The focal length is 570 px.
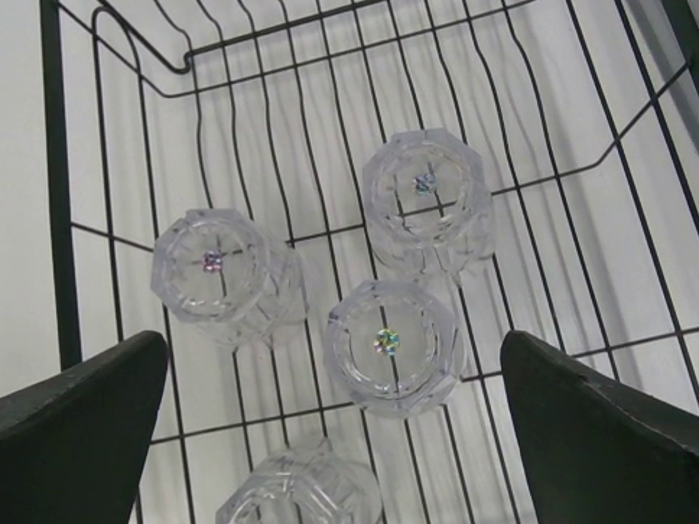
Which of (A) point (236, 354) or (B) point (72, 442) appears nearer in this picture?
(B) point (72, 442)

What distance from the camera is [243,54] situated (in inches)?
17.78

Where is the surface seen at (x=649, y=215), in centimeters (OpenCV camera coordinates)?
(20.0, -3.1, 37.7)

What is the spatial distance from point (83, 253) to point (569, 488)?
0.423 meters

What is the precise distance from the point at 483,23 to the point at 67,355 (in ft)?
1.176

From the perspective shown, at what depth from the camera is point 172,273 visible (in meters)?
0.299

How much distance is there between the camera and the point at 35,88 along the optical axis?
0.481m

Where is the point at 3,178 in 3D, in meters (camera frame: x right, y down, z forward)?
(-0.289, -0.070, 0.468)

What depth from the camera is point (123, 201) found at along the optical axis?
445mm

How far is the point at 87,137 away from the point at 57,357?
17.9 cm

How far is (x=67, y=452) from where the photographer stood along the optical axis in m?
0.098

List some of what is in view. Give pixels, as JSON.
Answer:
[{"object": "black wire dish rack", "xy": [51, 130]}]

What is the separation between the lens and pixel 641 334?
36.3 centimetres

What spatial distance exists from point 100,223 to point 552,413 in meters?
0.414

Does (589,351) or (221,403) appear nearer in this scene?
(589,351)

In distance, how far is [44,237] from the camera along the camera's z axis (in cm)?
45.0

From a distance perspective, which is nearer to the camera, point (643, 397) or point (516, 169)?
point (643, 397)

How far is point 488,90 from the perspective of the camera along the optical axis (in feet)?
1.347
